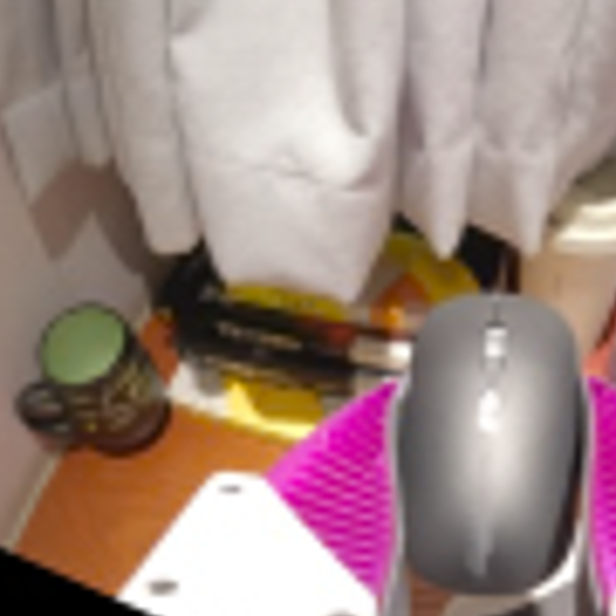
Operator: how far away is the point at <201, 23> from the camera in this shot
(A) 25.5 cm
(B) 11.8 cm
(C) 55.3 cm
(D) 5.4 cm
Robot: A
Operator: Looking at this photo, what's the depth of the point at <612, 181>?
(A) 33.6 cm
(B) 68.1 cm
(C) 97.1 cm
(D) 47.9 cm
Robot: A
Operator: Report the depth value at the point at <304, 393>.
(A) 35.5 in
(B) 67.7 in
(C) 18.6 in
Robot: C
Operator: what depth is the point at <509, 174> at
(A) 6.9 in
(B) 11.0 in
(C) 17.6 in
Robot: B
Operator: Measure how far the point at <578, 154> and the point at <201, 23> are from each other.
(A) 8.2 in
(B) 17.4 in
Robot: A
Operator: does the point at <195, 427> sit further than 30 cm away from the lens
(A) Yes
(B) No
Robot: A
